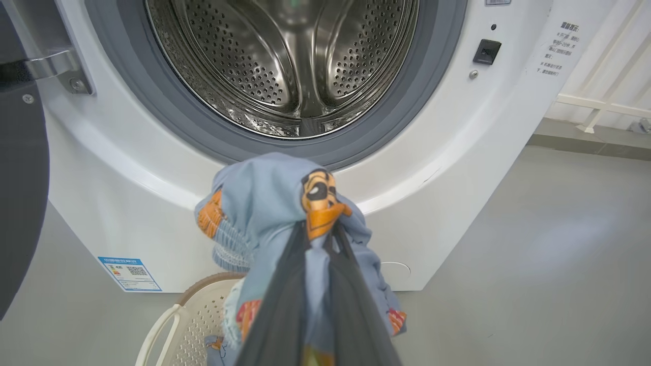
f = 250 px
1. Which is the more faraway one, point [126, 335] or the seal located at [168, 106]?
point [126, 335]
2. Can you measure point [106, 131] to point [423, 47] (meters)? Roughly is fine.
roughly 0.33 m
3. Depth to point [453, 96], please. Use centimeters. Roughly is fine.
roughly 26 cm
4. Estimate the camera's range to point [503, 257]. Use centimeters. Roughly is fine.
roughly 60 cm
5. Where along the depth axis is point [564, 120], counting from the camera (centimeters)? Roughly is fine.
roughly 129 cm
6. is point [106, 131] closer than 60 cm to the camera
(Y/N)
Y
